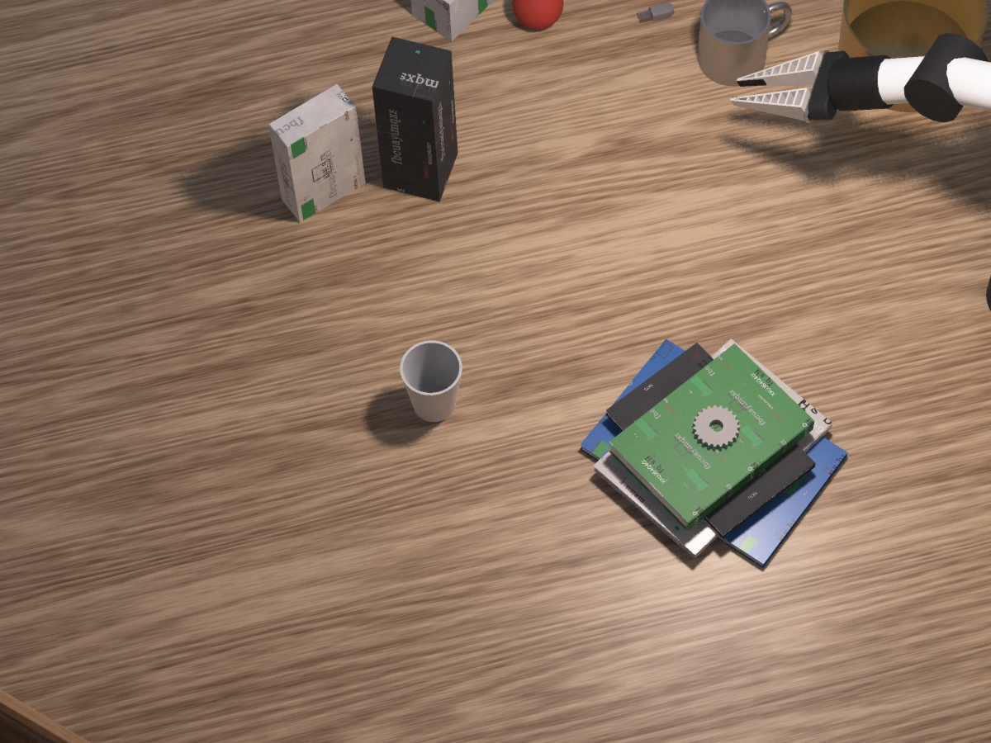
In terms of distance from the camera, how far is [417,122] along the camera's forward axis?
9.478 ft

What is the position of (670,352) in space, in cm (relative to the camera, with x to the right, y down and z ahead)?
(19.9, -2.1, 291.3)

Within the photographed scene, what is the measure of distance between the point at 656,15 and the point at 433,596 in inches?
31.78

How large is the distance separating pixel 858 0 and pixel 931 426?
0.564 metres

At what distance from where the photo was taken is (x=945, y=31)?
3122mm

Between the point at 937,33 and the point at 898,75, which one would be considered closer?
the point at 898,75

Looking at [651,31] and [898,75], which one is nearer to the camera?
[898,75]

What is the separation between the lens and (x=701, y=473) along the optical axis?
279.2cm

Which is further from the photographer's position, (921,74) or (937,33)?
(937,33)

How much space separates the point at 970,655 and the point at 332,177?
0.911 metres

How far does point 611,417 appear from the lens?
285.8cm

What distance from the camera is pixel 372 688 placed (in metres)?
2.741

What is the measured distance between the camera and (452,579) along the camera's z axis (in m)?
2.798

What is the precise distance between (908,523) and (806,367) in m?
0.220

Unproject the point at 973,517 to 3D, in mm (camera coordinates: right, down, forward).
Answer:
(526, 161, 2820)

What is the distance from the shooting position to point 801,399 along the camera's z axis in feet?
9.410

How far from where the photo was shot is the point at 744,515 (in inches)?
109.86
